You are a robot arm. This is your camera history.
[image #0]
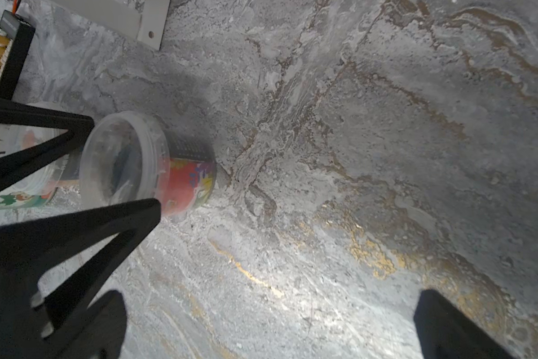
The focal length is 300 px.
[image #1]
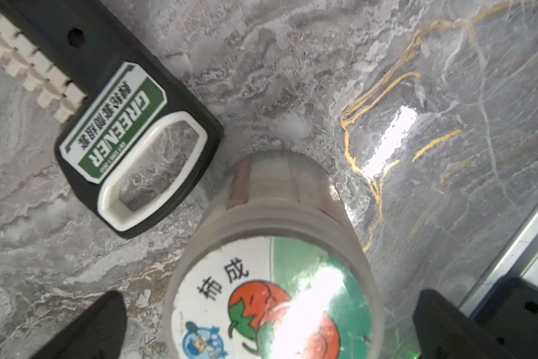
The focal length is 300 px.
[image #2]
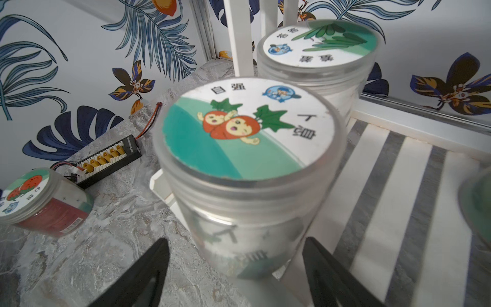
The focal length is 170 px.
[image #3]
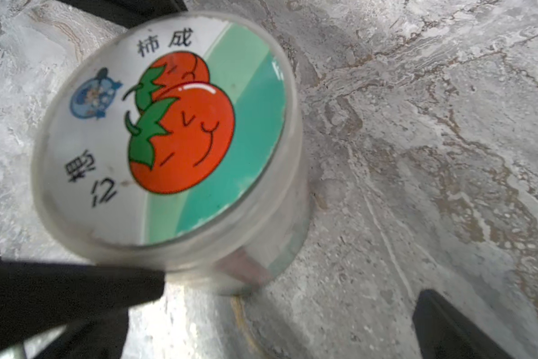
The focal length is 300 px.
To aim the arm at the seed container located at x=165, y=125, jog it 0.035 m to the left and 0.049 m up.
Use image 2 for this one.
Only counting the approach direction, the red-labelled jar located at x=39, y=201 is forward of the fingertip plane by 0.132 m.
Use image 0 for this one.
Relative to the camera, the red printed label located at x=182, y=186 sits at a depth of 0.199 m.
